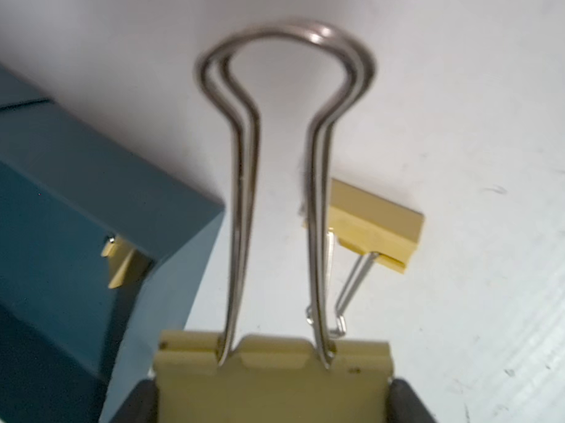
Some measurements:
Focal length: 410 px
Q1. What's the camera's distance to point <251, 350>? I need it in centimeters. Roughly is fine.
A1. approximately 9 cm

Q2. What's the camera's distance to point <541, 267>? I need it in centimeters. Roughly is fine.
A2. approximately 18 cm

Q3. What's the camera's distance to point <478, 59>? I need it in centimeters. Roughly is fine.
A3. approximately 16 cm

Q4. What's the camera's distance to point <137, 164>? I need it in centimeters. Roughly is fine.
A4. approximately 23 cm

Q5. What's the camera's distance to point <76, 25>? I need it in centimeters. Roughly is fine.
A5. approximately 22 cm

Q6. What's the camera's distance to point <32, 297>? I need it in centimeters. Roughly is fine.
A6. approximately 32 cm

Q7. Compute the depth of point <380, 198> in camera coordinates. I need it in centimeters. Roughly is fine.
A7. approximately 19 cm

Q8. Give me the direct distance from point <137, 164> to point <380, 198>. I need it in centimeters. Roughly is fine.
A8. approximately 13 cm

